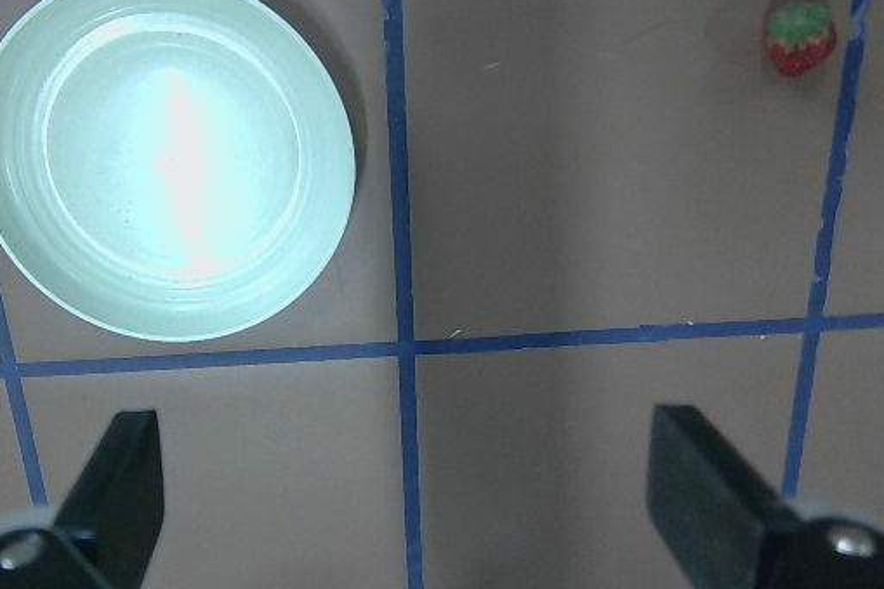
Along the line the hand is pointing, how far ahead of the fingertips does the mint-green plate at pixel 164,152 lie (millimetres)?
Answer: approx. 282 millimetres
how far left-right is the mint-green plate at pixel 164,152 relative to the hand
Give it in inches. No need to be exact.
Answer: left by 5 inches
